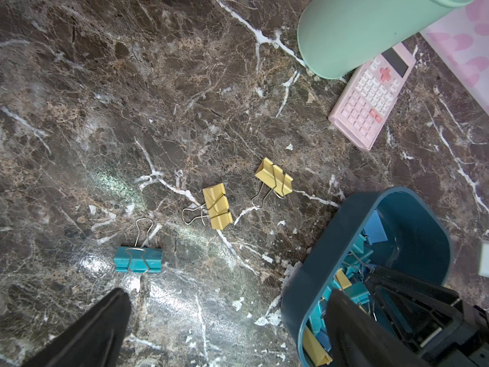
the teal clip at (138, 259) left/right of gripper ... Left
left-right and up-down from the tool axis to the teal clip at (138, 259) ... Left by 0.096 m and down by 0.085 m
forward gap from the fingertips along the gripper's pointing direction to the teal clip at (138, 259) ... 0.105 m
